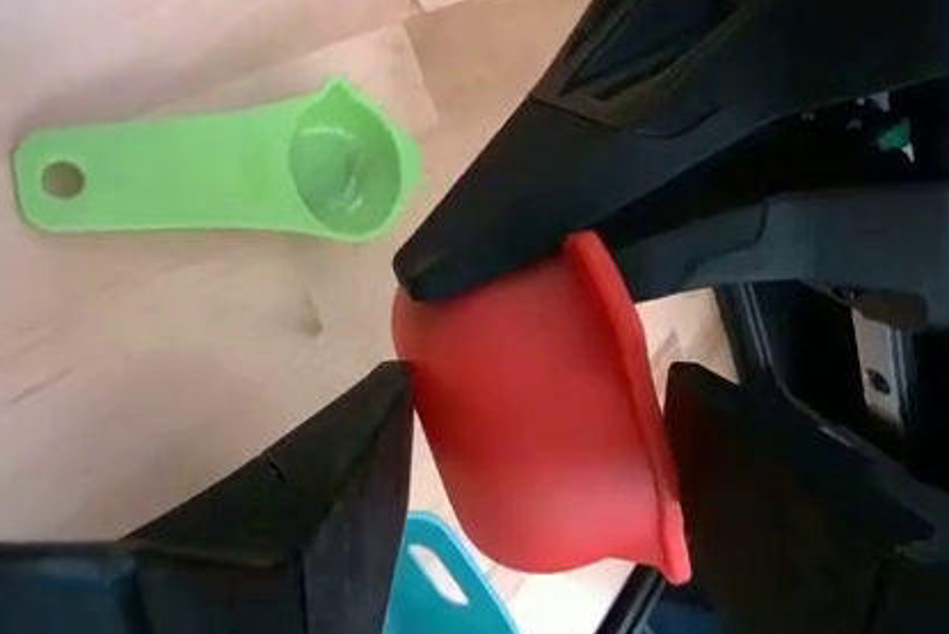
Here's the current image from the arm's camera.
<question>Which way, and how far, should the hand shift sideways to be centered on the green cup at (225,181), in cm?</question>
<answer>8.6cm to the left.</answer>
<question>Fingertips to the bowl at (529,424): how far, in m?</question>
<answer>Around 0.006m to the bowl at (529,424).</answer>
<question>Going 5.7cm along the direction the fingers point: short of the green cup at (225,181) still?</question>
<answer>yes</answer>
